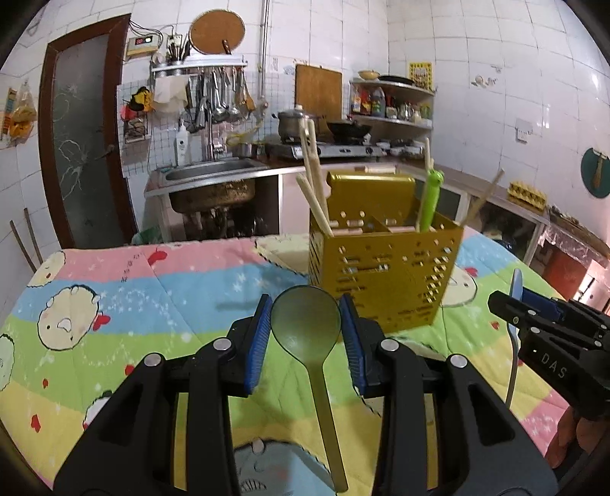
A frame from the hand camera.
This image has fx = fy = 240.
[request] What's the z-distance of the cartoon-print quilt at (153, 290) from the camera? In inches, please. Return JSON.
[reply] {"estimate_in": 11.1}
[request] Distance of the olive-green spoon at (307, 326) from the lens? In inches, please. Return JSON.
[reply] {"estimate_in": 4.4}
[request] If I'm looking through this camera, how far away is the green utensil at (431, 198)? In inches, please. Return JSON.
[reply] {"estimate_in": 9.5}
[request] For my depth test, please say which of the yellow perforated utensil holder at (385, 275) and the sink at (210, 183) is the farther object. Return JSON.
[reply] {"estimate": "sink"}
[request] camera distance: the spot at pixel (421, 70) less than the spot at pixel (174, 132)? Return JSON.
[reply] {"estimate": false}
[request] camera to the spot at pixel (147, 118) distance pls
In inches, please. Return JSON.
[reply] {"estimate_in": 40.2}
